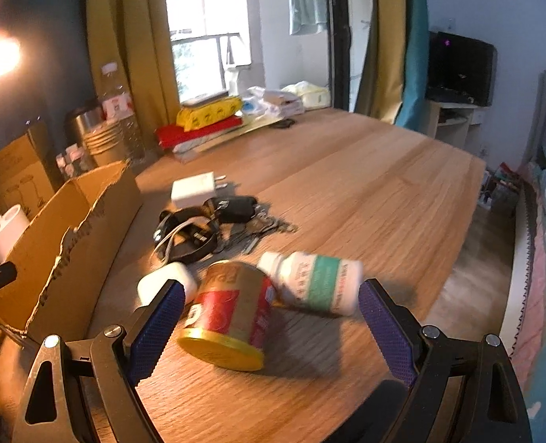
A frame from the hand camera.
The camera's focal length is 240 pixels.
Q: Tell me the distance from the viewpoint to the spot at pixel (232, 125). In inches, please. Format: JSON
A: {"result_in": 19.3}
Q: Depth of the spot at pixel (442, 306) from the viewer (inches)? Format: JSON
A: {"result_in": 33.7}
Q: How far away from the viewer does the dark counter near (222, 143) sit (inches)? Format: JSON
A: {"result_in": null}
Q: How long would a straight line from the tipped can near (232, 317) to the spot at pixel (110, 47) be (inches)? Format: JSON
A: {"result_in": 20.8}
